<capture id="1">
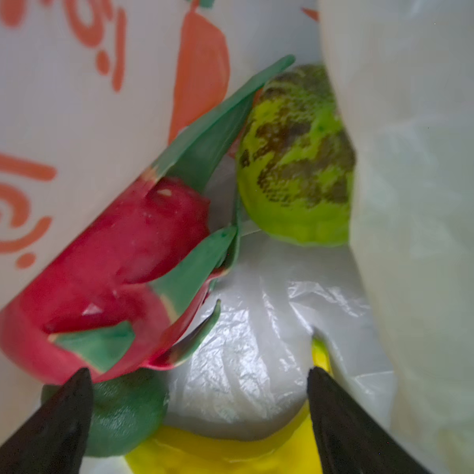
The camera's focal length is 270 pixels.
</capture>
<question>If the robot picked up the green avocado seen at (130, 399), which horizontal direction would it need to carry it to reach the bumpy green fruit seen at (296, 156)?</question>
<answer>Right</answer>
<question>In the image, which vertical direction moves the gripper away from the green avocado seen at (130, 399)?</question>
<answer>Up</answer>
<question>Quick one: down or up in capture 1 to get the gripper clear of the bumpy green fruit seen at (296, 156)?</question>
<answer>Down</answer>
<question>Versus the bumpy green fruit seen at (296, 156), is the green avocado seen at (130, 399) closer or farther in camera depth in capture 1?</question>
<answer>Farther</answer>
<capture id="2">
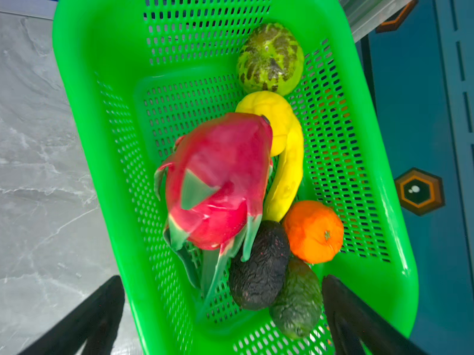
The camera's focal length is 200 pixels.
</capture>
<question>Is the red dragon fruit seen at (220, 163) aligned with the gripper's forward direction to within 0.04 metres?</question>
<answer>Yes</answer>
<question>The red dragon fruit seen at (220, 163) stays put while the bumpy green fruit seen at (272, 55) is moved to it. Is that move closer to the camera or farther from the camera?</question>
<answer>Closer</answer>
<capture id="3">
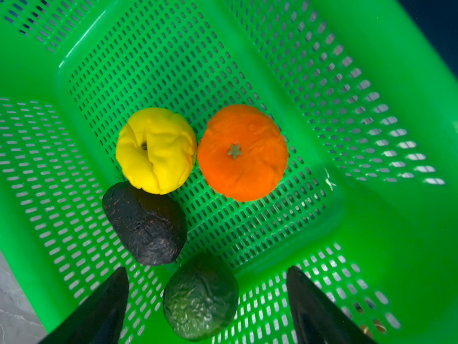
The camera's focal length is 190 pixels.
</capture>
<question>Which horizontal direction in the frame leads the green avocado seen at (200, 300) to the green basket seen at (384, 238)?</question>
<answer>Right</answer>
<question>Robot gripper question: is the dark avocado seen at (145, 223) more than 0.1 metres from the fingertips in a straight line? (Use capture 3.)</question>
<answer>No</answer>
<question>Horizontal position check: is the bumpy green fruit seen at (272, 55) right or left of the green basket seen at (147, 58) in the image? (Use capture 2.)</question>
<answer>Right</answer>
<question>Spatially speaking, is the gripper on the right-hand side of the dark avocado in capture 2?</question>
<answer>No</answer>
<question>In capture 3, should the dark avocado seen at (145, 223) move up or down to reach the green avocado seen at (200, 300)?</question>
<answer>Down</answer>
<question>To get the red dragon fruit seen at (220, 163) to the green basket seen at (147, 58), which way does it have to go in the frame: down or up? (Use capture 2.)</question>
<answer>Up</answer>
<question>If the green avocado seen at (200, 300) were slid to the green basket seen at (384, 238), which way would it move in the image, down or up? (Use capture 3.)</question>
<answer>Up</answer>
